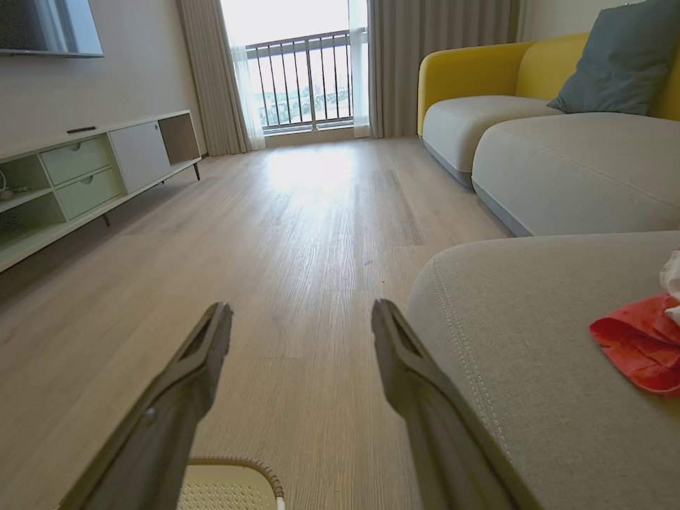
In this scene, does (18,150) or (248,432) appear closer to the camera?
(248,432)

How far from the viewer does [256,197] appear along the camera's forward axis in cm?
201.4

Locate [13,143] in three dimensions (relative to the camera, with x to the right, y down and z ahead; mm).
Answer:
(-1495, -515, 1415)

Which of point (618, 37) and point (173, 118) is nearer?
point (618, 37)

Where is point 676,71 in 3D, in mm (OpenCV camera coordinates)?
(1050, -576, 1169)

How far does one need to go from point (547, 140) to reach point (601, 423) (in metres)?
0.999

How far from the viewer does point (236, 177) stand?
2.502 metres

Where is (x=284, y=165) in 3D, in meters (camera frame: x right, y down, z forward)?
(-0.432, -0.692, 2.695)

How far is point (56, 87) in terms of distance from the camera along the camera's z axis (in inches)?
65.37

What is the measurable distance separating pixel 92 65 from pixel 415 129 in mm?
2677

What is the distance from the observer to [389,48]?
3.196 meters

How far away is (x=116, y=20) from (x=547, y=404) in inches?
118.22

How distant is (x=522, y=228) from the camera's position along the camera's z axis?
1126mm

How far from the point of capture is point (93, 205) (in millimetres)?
1467

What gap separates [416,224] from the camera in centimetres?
144.5

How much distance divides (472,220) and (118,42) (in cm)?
248.4

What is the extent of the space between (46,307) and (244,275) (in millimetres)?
707

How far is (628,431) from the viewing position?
0.781ft

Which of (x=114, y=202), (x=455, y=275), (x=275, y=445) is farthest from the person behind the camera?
(x=114, y=202)

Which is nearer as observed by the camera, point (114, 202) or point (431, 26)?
point (114, 202)

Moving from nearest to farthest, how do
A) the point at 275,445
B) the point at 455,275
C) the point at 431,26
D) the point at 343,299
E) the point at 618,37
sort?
the point at 455,275, the point at 275,445, the point at 343,299, the point at 618,37, the point at 431,26

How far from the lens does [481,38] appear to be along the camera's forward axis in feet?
10.291

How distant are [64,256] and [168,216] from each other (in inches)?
21.46
